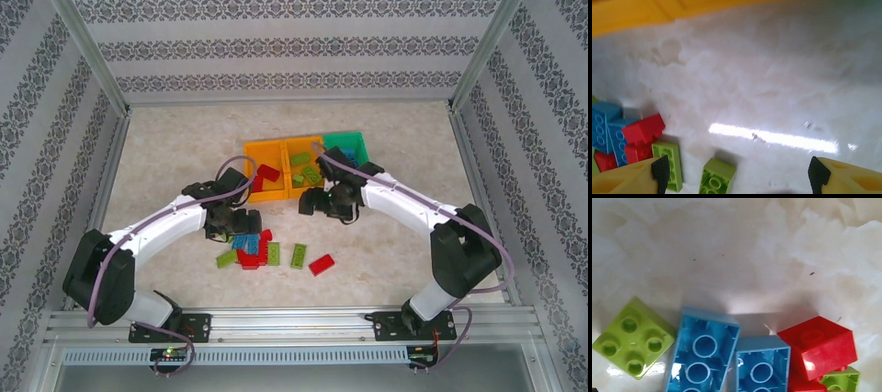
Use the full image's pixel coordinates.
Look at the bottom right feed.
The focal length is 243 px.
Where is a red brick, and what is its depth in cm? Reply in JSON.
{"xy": [819, 346], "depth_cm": 12.9}
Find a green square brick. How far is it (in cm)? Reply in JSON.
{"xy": [633, 338], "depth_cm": 12.5}
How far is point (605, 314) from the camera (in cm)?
14.0
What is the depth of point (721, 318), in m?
0.131
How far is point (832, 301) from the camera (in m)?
0.158
